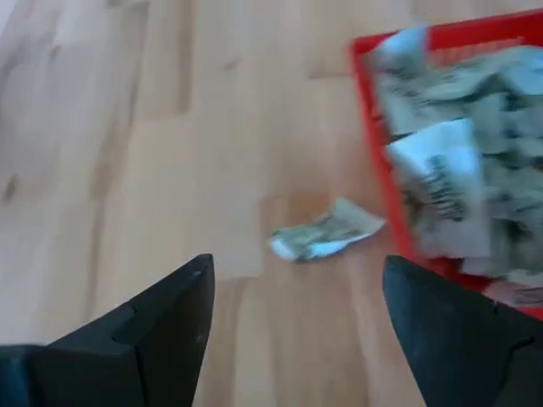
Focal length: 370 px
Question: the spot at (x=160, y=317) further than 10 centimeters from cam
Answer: nope

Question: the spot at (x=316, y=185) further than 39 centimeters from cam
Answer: nope

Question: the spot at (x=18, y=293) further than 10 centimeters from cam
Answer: yep

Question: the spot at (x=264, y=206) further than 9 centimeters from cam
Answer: yep

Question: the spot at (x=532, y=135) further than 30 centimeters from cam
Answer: nope

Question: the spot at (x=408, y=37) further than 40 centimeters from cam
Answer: nope

